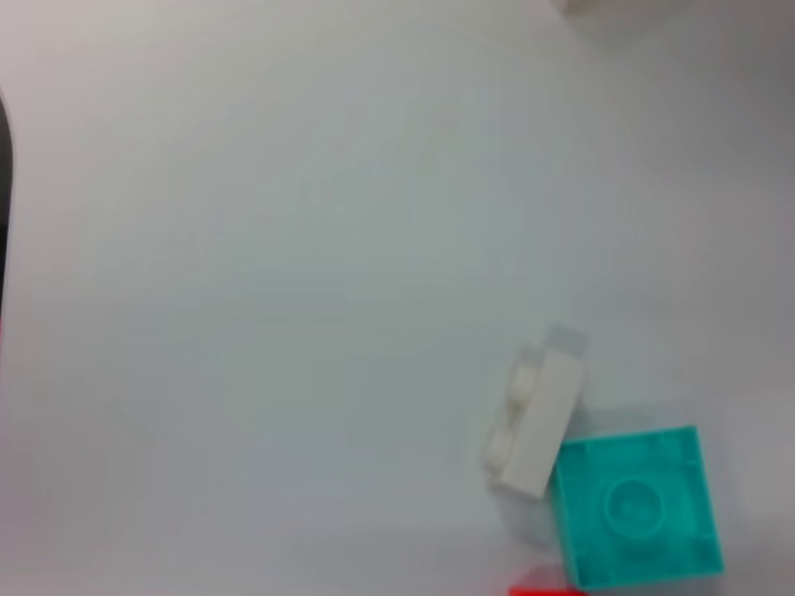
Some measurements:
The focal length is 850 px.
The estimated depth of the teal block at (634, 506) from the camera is 0.185 m.
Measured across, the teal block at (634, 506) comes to 0.033 m.
